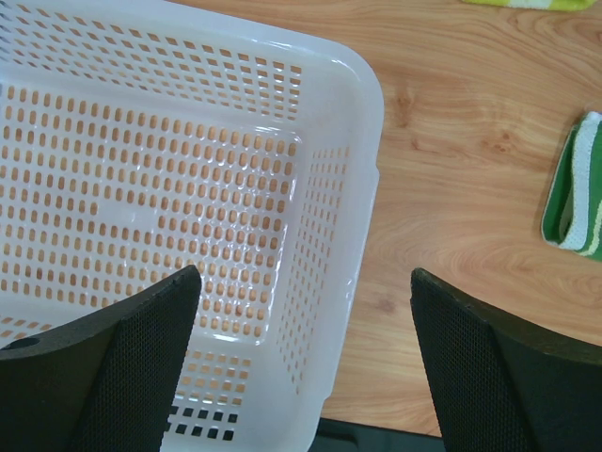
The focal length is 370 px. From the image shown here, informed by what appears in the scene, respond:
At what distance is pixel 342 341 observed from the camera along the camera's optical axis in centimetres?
21.7

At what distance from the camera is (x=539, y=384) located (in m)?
0.07

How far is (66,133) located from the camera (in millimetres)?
295

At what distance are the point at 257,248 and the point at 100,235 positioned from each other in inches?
5.19

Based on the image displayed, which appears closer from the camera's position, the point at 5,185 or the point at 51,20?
the point at 51,20

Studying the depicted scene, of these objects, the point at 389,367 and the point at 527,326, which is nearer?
the point at 527,326

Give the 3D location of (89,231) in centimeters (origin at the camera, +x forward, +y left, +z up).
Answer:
(30.5, 18.3, -0.2)

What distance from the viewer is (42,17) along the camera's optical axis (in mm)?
204

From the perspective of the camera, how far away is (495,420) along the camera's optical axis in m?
0.08

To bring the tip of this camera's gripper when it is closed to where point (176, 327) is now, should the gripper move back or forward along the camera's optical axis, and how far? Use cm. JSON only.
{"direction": "back", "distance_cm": 2.6}

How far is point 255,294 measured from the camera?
0.32 m

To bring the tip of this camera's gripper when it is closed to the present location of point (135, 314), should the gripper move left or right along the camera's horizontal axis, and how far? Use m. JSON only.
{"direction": "left", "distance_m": 0.044}

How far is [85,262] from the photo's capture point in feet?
1.01

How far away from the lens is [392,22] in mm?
296

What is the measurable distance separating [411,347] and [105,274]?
0.28m

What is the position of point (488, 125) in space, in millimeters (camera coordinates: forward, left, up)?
(307, -153, 87)

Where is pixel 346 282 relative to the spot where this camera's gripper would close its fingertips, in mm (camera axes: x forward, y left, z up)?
(63, -24, -11)

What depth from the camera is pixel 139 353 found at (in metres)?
0.10

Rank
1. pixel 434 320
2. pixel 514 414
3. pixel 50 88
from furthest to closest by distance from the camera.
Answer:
pixel 50 88 → pixel 434 320 → pixel 514 414

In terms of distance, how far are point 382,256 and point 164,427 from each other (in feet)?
0.78

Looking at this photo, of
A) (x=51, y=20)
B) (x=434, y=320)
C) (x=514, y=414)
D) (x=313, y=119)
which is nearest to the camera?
(x=514, y=414)

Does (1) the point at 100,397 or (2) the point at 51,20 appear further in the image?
(2) the point at 51,20

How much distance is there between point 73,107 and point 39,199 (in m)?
0.08

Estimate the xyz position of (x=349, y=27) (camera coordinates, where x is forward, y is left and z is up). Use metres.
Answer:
(0.296, -0.034, 0.163)

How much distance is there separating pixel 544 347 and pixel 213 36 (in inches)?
7.93

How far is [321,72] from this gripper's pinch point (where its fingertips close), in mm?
121

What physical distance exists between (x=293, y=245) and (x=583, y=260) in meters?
0.26
